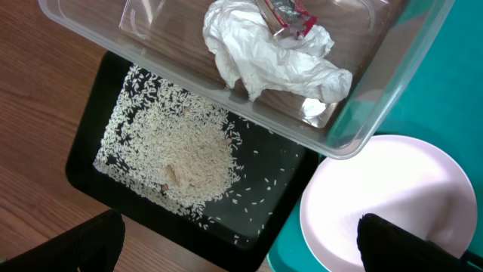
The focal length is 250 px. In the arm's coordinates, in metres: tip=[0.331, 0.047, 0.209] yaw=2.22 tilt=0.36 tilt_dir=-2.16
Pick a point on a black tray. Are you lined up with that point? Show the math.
Black tray: at (238, 257)
Spot straight below the gripper: (263, 143)
Offset right in the image ≈ -0.029 m
Offset up in the image ≈ -0.150 m
Image right, in the arm's axes = (cos(yaw), sin(yaw)) = (cos(2.22), sin(2.22)) = (-0.605, 0.797)
Image up, in the arm's axes = (-sin(yaw), cos(yaw)) = (-0.797, -0.605)
Move = offset right × image right + offset up × image up = -0.029 × (-0.605, 0.797) + (-0.150) × (-0.797, -0.605) = (0.137, 0.068) m
Target = tip + move = (0.331, 0.047) + (0.137, 0.068) = (0.468, 0.115) m
Distance to move = √(0.137² + 0.068²) = 0.153 m
Lined up (within 0.02 m)? 0.153 ≥ 0.02, so no
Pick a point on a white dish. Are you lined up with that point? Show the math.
White dish: at (403, 182)
Spot straight below the gripper: (263, 143)
Offset right in the image ≈ 0.167 m
Offset up in the image ≈ -0.041 m
Image right, in the arm's axes = (cos(yaw), sin(yaw)) = (cos(2.22), sin(2.22)) = (-0.605, 0.797)
Image up, in the arm's axes = (-sin(yaw), cos(yaw)) = (-0.797, -0.605)
Move = offset right × image right + offset up × image up = 0.167 × (-0.605, 0.797) + (-0.041) × (-0.797, -0.605) = (-0.068, 0.158) m
Target = tip + move = (0.331, 0.047) + (-0.068, 0.158) = (0.263, 0.205) m
Distance to move = √((-0.068)² + 0.158²) = 0.172 m
Lined up (within 0.02 m)? 0.172 ≥ 0.02, so no
